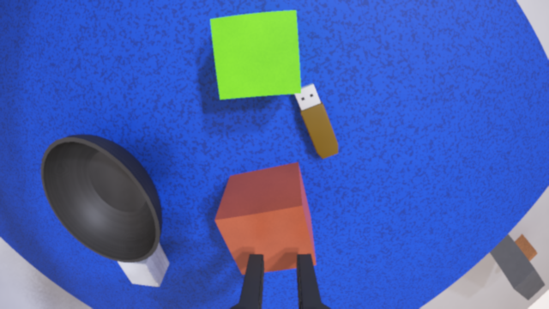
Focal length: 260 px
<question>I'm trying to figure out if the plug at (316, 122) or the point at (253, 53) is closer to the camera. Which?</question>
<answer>point at (253, 53)</answer>
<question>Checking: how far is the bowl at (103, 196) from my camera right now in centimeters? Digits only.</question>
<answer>18.9</answer>
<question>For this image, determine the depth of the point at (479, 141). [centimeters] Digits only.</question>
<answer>15.9</answer>
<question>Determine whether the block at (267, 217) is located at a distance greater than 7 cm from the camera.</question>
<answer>Yes.</answer>
